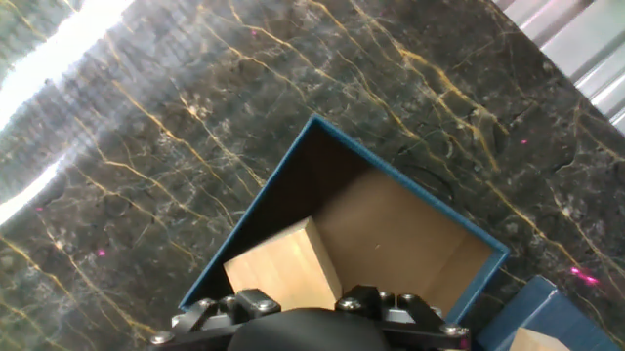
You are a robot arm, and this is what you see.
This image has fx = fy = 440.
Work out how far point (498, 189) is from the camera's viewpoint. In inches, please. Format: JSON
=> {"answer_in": 12.7}
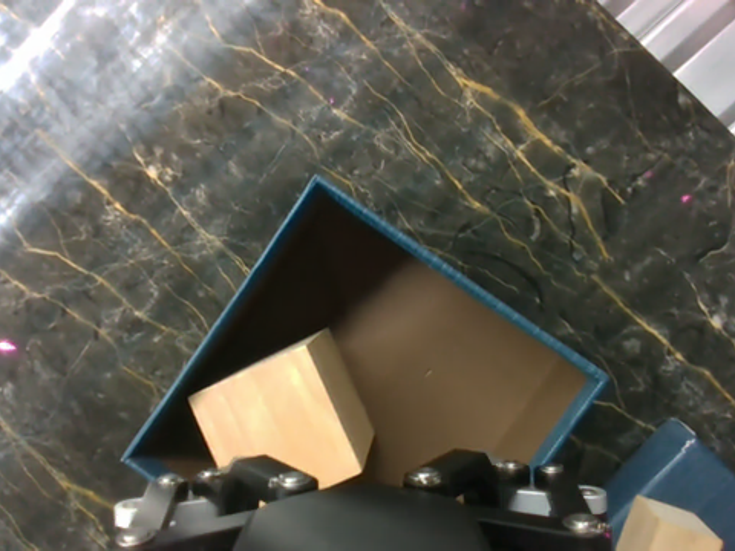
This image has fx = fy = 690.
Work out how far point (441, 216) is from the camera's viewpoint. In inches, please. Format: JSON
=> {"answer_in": 13.7}
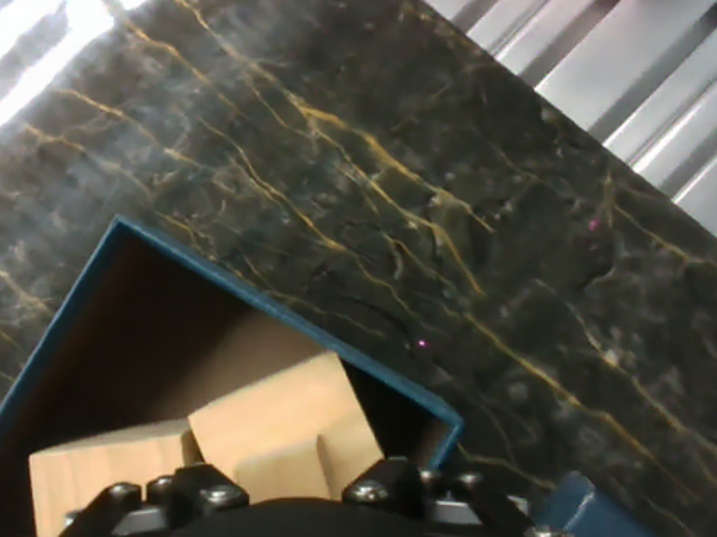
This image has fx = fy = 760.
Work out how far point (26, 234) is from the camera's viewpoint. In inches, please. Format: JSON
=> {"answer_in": 13.4}
